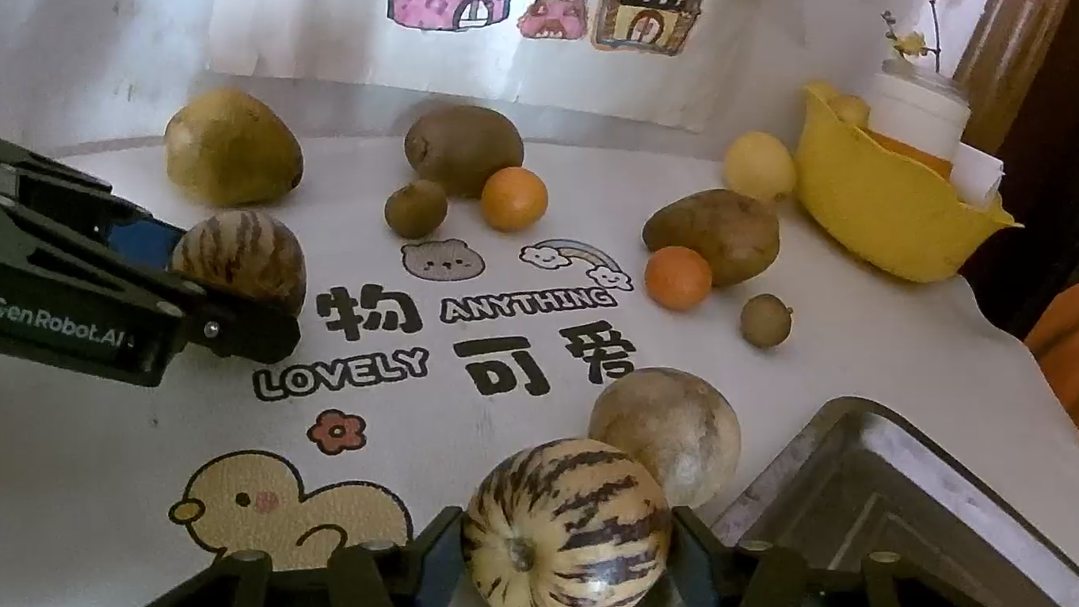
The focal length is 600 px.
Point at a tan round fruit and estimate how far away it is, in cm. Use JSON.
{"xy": [666, 431], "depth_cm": 17.9}
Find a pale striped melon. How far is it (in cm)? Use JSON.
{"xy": [566, 537], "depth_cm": 11.8}
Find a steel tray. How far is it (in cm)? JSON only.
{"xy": [956, 506], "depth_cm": 23.8}
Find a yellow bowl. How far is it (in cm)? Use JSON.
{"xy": [886, 206], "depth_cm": 37.4}
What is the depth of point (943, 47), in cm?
42.1
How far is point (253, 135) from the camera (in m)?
0.228
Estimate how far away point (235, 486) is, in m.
0.157
